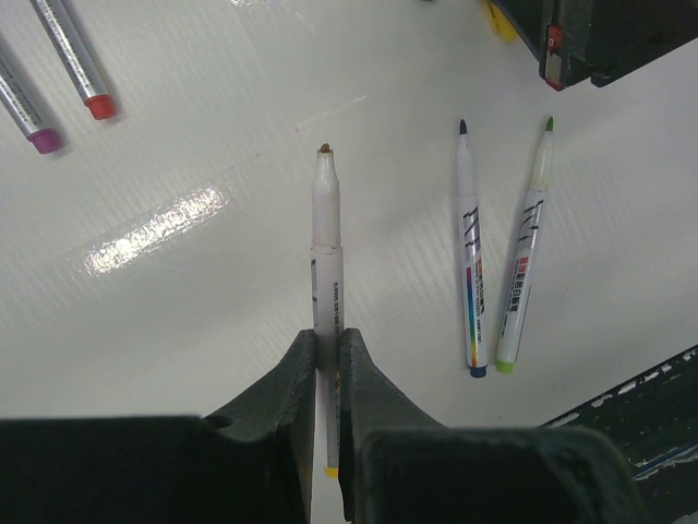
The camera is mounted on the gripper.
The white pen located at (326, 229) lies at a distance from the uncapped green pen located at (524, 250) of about 5.2 in.
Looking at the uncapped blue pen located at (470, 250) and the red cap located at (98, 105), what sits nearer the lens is the red cap.
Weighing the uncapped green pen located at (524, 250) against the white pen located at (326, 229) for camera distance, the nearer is the white pen.
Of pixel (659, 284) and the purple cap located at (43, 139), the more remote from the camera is pixel (659, 284).
